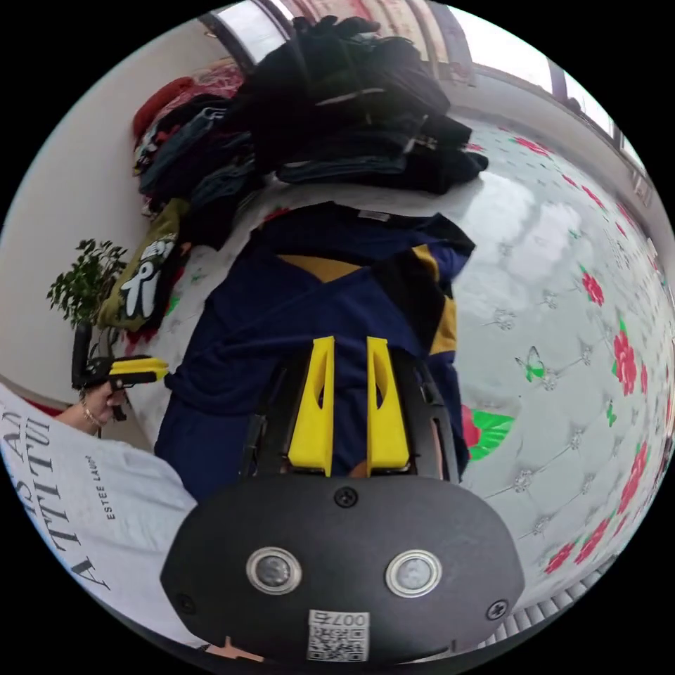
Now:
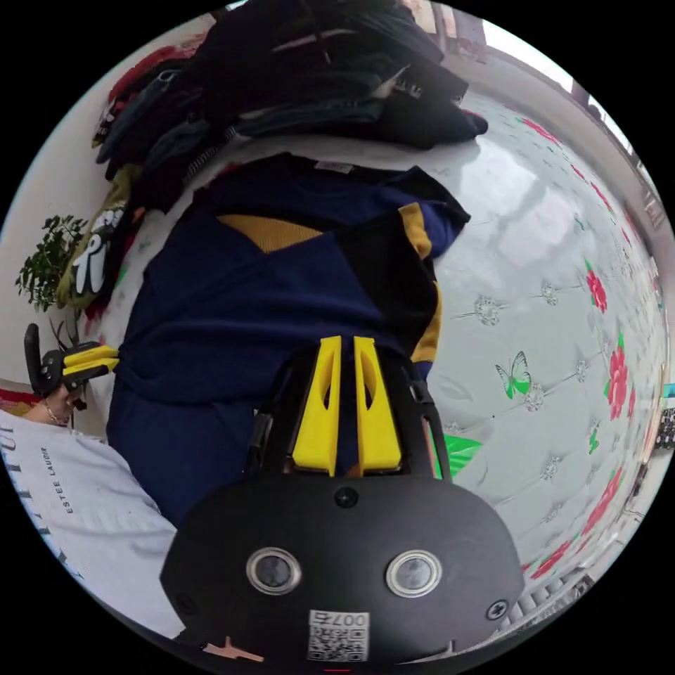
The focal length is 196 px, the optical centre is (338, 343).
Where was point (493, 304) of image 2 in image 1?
[507, 313]
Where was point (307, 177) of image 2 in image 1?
[351, 224]
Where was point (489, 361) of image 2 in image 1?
[508, 355]
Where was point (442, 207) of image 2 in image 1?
[461, 244]
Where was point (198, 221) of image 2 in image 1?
[259, 258]
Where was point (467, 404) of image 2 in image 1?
[498, 388]
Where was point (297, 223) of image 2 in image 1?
[353, 263]
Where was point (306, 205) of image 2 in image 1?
[357, 248]
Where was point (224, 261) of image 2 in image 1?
[293, 293]
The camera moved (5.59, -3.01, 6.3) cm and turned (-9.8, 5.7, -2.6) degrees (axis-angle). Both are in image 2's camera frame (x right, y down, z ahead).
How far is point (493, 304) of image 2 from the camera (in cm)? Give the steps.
Same point in image 1: (507, 313)
Lens distortion: too large to triangulate
Depth by eye ≈ 17.7 cm
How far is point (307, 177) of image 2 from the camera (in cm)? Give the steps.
Same point in image 1: (351, 224)
Lens distortion: too large to triangulate
Depth by eye ≈ 24.3 cm
